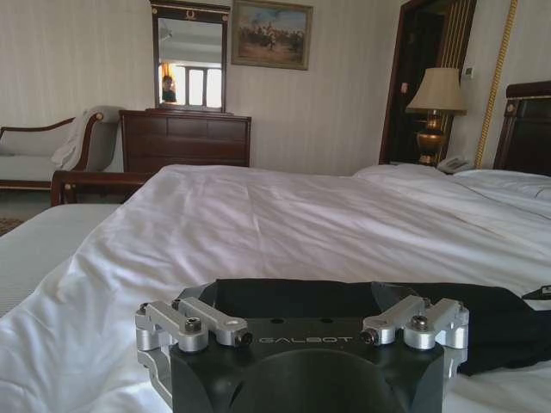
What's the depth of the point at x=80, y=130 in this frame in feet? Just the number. 9.0
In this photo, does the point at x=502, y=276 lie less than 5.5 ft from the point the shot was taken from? yes
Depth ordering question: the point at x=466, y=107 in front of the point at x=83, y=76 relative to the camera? yes
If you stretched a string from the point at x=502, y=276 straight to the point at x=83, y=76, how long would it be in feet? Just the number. 12.2
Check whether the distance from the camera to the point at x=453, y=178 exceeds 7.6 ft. no
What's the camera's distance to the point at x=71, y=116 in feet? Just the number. 10.9
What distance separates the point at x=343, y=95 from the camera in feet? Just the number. 12.2
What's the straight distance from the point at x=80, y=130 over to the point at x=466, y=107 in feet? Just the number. 10.0
